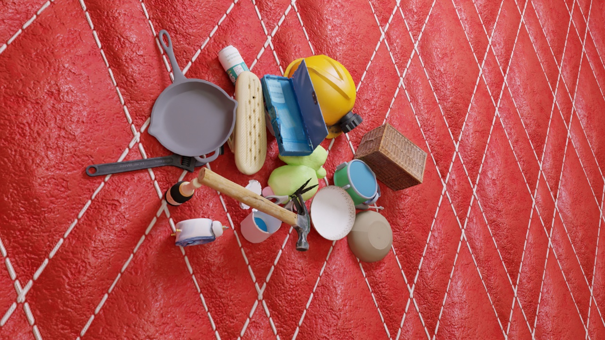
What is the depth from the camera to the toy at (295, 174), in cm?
113.4
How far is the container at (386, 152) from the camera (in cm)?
130.3
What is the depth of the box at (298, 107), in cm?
107.5
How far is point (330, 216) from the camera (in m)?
1.140
